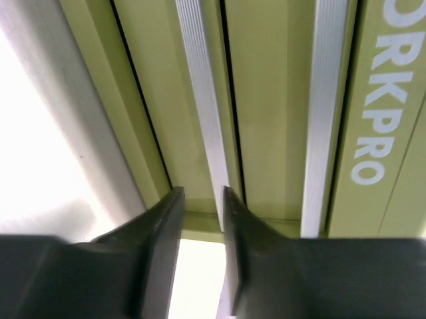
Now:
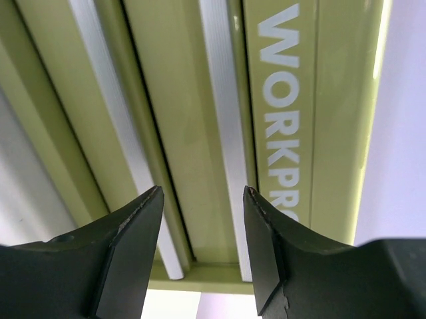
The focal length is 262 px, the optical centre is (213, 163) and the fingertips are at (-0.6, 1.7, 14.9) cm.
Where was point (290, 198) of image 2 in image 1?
[381, 146]
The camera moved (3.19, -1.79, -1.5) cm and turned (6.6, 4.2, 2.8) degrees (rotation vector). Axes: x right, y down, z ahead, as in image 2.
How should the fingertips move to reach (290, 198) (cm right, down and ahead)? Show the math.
In image 1: (381, 146)
Lens distortion: small
With the camera's turn undone = (381, 146) rotated by (-6.6, -4.2, -2.8) degrees = (354, 169)
Parallax in x = 354 - 290 = 64 px
Pixels from centre = 354 - 213 = 141 px
Depth = (focal length · move right - pixels from centre · move ahead) / parallax = (262 · 3.19 - 141 · (-1.5)) / 64 = (835.78 - (-211.5)) / 64 = 1047.28 / 64 = 16.4 cm
Right of the camera = (x - centre x) · depth / focal length = (290 - 213) · 16.4 / 262 = 4.8 cm
Down from the camera = (y - centre y) · depth / focal length = (198 - 163) · 16.4 / 262 = 2.2 cm
From the fingertips = (right, down, depth) - fingertips = (4.8, 2.2, 16.4) - (-0.6, 1.7, 14.9) = (5.4, 0.5, 1.5) cm
Is that point where the fingertips would close? no
